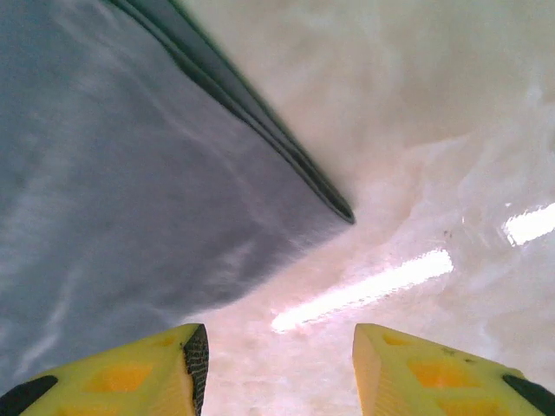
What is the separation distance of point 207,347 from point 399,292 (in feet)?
0.30

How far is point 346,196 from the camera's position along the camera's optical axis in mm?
140

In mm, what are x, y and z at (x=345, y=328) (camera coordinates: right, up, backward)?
(33, -57, -167)

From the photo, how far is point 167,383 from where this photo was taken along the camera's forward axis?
0.211ft

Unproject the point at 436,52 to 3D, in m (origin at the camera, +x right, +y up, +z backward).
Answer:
(0.052, 0.053, -0.112)

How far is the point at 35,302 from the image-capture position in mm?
223

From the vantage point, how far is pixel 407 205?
0.442ft

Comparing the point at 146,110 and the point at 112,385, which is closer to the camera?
the point at 112,385

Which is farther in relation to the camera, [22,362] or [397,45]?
[22,362]

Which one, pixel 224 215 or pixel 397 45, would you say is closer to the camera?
pixel 397 45

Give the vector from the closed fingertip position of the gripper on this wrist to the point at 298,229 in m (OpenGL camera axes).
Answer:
(0.009, 0.028, -0.058)

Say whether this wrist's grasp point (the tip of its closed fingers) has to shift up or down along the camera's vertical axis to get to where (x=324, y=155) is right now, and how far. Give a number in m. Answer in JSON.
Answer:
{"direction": "up", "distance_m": 0.058}

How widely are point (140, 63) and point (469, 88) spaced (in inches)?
4.93

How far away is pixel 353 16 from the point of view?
0.11 metres

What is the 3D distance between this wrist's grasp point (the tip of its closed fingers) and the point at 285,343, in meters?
0.10

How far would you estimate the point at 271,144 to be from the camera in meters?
0.14

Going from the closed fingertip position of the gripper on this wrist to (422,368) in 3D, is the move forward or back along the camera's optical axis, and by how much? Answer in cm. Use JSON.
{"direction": "back", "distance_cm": 2.3}

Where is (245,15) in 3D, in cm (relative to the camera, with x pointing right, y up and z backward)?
(-1.1, 7.1, -12.2)

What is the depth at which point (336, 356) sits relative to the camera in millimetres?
176

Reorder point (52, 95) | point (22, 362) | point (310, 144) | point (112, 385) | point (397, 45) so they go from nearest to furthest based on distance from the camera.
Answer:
point (112, 385) < point (397, 45) < point (310, 144) < point (52, 95) < point (22, 362)

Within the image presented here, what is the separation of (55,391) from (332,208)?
10.9 cm

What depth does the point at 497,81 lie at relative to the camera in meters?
0.11

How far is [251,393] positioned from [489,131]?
0.611ft

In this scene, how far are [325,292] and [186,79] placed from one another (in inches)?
4.40

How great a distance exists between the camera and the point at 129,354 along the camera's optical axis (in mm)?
73

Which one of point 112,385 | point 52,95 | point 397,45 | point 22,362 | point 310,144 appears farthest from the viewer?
point 22,362

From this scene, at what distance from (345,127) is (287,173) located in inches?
1.17
